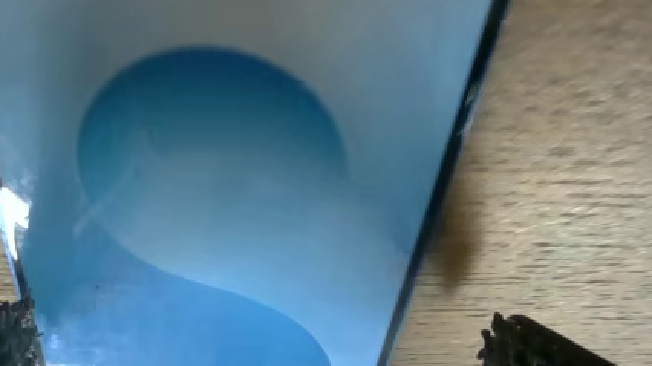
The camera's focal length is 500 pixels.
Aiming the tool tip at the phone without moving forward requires 0.6 cm left and 5.6 cm up.
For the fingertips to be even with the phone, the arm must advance 0.6 cm.
